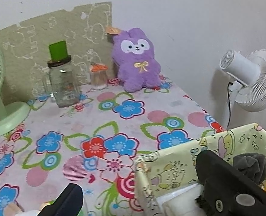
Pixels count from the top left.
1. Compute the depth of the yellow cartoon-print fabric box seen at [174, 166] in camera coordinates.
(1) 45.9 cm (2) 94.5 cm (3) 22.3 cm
3
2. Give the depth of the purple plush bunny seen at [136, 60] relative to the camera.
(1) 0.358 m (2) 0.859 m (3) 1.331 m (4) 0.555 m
4
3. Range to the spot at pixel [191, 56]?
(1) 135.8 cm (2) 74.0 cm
2
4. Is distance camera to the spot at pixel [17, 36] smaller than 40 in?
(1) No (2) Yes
2
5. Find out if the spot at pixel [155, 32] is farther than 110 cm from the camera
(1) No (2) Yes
1
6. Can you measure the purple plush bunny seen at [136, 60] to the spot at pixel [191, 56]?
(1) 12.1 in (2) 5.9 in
1
